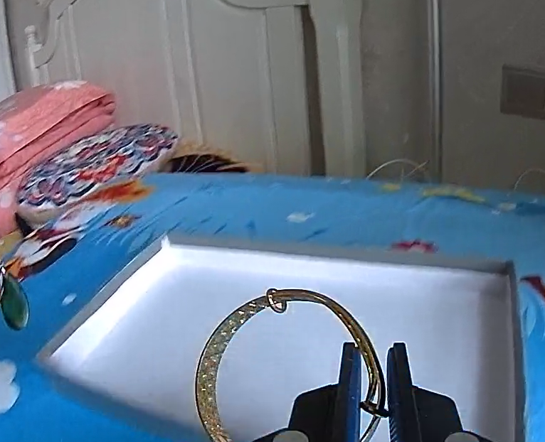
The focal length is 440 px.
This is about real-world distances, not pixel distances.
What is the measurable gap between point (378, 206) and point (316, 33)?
0.471m

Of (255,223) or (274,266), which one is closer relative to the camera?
(274,266)

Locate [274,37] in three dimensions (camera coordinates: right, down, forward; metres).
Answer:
(-0.008, -0.378, 0.852)

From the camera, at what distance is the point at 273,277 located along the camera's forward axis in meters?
0.346

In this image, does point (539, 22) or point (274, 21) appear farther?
point (274, 21)

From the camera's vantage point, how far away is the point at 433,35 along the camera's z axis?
0.617 metres

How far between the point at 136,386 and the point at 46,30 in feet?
5.860

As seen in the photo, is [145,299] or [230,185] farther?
[230,185]

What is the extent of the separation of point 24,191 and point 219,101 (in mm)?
495

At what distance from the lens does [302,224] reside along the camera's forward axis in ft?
1.429

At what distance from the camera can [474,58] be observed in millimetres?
669

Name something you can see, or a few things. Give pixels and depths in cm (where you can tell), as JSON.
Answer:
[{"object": "gold bangle", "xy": [252, 372]}, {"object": "grey tray", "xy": [436, 326], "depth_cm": 26.8}]

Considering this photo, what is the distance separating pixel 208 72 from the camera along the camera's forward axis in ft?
3.318

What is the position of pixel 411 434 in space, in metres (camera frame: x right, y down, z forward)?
(0.024, 0.040, 0.071)

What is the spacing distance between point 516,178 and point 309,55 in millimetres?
471

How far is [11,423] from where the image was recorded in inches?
9.94

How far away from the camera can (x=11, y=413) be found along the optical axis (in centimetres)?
26.1

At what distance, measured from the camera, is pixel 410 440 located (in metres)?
0.069
